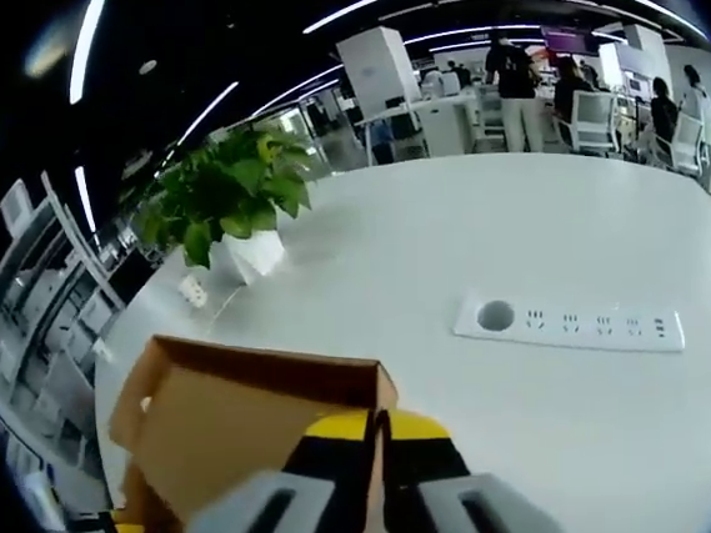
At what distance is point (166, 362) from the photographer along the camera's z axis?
9.57 inches

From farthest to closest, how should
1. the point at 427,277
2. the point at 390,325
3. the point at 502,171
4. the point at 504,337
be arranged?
the point at 502,171 > the point at 427,277 > the point at 390,325 > the point at 504,337

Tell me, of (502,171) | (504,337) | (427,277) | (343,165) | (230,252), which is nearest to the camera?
(504,337)

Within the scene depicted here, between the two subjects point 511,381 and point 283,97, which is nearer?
point 511,381

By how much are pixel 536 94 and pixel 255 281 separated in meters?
2.602

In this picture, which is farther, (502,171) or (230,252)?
(502,171)

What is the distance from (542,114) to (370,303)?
99.23 inches

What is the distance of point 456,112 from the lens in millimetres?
2323

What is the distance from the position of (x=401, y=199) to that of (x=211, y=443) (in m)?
0.554

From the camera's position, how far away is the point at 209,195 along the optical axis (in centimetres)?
38.3

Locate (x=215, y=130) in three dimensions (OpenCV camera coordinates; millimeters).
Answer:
(-3232, -3152, 4825)

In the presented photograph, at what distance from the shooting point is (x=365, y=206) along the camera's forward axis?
0.609 m

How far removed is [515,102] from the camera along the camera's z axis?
1673 mm

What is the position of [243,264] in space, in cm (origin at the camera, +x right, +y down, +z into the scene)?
(-22.3, -0.8, 48.9)

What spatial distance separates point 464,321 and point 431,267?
10.7 cm

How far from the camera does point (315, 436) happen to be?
0.077m

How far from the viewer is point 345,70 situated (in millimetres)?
4421

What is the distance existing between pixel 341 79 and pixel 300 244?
5.635 meters

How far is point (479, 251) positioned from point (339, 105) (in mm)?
5827

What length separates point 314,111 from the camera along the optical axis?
5144 mm

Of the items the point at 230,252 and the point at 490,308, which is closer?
the point at 490,308

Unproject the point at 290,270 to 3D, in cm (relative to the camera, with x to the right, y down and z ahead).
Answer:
(-12.7, 0.6, 50.3)

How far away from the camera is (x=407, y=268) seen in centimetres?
37.3
